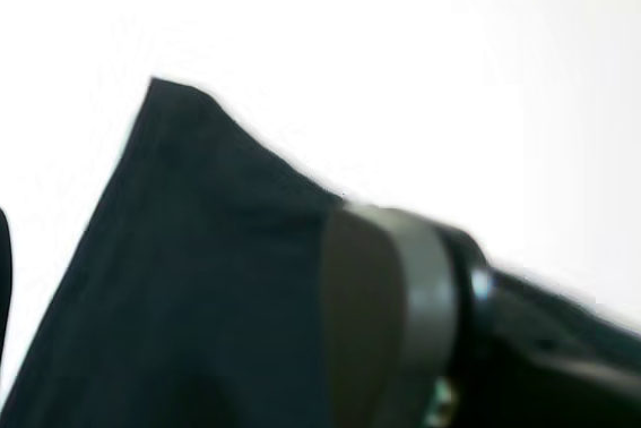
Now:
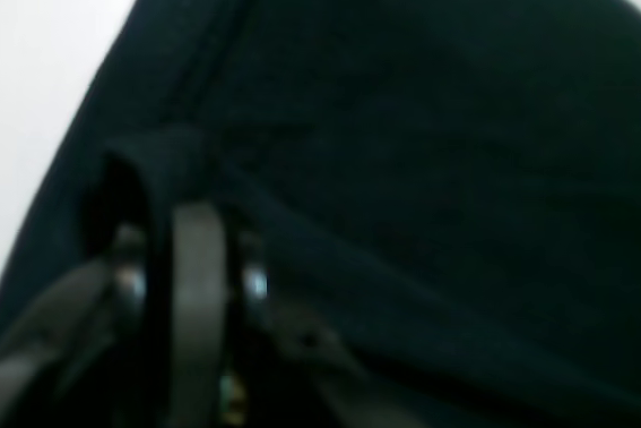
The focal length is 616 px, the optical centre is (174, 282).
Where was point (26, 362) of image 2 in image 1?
on the gripper
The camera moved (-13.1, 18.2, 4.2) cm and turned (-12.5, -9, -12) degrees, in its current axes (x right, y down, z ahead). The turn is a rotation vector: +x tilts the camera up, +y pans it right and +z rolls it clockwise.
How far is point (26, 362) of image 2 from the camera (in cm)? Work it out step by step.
Match in image 1: it moves with the camera, so can't triangulate
Estimated depth ≈ 8.1 cm
